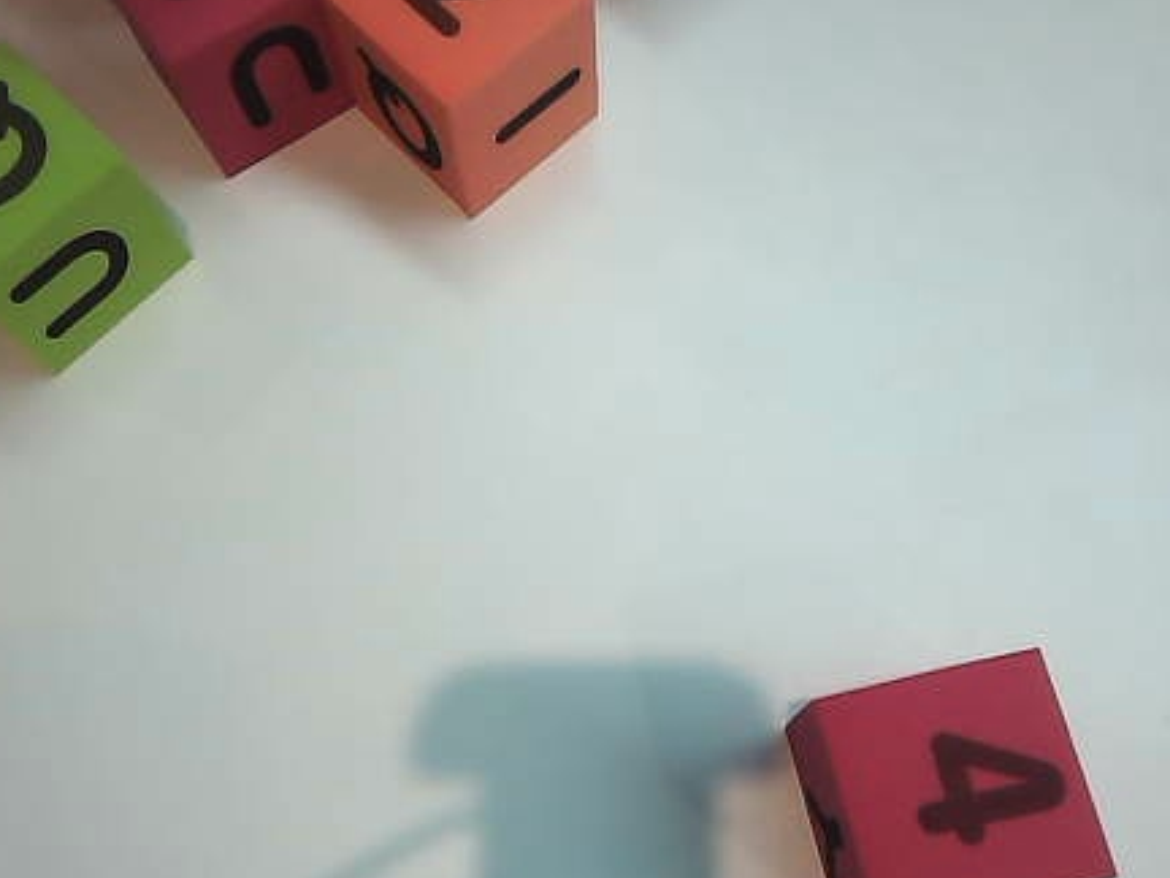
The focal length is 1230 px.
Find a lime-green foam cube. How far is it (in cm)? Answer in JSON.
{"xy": [4, 182], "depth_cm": 30.4}
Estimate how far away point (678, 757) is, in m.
0.312
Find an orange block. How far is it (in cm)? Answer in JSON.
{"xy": [459, 20], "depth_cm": 31.2}
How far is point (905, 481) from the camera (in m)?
0.330
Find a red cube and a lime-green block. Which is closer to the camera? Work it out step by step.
Red cube: pixel (941, 779), depth ≈ 26.0 cm
Lime-green block: pixel (104, 253), depth ≈ 32.4 cm
Comparison: 26.0 < 32.4
Answer: red cube
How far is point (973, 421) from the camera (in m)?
0.334
